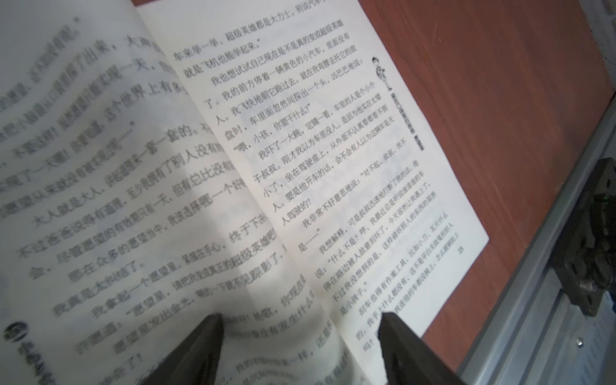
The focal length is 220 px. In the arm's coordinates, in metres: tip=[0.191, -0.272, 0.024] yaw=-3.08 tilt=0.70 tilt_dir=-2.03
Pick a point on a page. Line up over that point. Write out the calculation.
Page: at (142, 243)
Where the gripper would land: (290, 303)
Offset right in the image: about -0.067 m
Offset up in the image: about 0.031 m
Image right, in the arm's axes = (cos(yaw), sin(yaw)) = (cos(-3.08), sin(-3.08)) = (-0.998, -0.062)
Image up, in the arm's axes = (-sin(yaw), cos(yaw)) = (0.062, -0.998)
Move = offset right * image right + offset up * image up = -0.067 * (-0.998, -0.062) + 0.031 * (0.062, -0.998) = (0.069, -0.027) m
Goal = tip + move = (0.191, -0.272) + (0.069, -0.027) = (0.260, -0.299) m
Distance to move = sqrt(0.069^2 + (-0.027)^2) = 0.074 m
Lined up before moving (within 0.02 m)? 0.074 >= 0.02, so no
